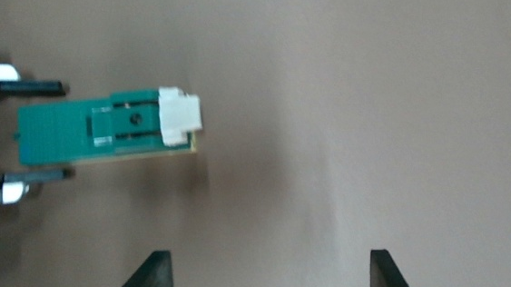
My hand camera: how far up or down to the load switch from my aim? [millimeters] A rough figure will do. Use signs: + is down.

-58

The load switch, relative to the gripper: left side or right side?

left

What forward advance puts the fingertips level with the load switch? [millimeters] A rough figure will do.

94

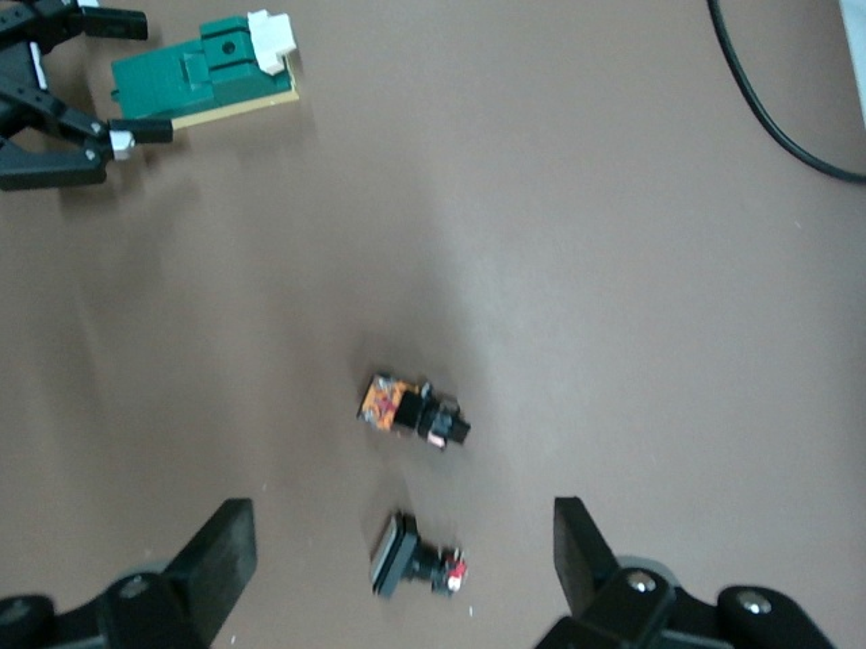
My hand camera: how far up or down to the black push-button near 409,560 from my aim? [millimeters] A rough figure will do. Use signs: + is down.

128

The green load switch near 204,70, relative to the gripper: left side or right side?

left

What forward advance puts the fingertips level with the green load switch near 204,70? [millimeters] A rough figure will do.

222

